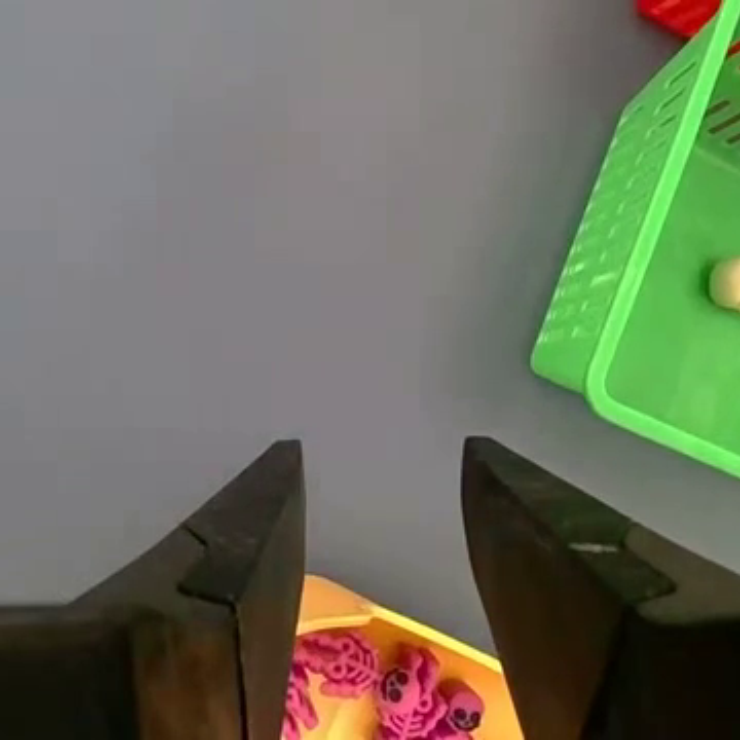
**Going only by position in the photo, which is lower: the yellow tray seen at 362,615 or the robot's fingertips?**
In the photo, the yellow tray seen at 362,615 appears lower than the robot's fingertips.

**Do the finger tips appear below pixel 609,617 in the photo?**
No.

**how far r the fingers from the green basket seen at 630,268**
8.3 centimetres away.

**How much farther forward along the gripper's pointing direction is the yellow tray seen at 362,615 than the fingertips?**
About 2.6 centimetres, forward only.

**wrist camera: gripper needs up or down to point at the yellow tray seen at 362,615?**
Nudge it down.

